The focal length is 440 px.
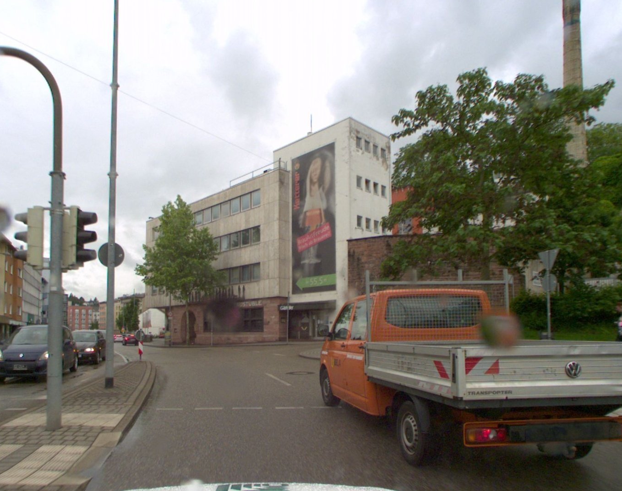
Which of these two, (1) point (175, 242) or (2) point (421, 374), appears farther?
(1) point (175, 242)

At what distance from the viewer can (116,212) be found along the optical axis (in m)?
10.2

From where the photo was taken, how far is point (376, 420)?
552cm

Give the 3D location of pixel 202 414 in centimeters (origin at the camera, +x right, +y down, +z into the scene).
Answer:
(-186, 284, 713)

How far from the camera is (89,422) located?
6.12 metres

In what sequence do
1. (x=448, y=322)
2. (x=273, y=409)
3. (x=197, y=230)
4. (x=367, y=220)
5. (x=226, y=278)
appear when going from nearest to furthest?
(x=448, y=322) < (x=273, y=409) < (x=367, y=220) < (x=226, y=278) < (x=197, y=230)

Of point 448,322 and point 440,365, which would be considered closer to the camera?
point 440,365

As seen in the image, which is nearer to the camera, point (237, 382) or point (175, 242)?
point (237, 382)

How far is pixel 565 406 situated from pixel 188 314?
3901 cm

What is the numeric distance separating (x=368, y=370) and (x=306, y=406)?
256 centimetres

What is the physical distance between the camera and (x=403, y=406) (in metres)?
5.39

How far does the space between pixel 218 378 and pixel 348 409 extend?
6256mm

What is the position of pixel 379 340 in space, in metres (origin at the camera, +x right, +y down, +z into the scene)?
(0.79, 1.13, 5.39)

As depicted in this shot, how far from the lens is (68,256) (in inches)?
245

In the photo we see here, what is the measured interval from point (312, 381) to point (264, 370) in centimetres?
345

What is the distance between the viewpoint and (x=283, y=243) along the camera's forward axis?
1518 inches

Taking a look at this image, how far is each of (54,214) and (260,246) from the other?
111 feet

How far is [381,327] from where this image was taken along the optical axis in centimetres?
557

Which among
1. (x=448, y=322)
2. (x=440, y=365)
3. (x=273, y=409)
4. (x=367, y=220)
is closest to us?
(x=440, y=365)

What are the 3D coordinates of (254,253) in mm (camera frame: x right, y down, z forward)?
(-5202, 694, 40230)

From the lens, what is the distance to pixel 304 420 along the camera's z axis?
6647 millimetres

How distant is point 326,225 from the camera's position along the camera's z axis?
36.7 metres

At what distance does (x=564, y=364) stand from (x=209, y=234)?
144ft
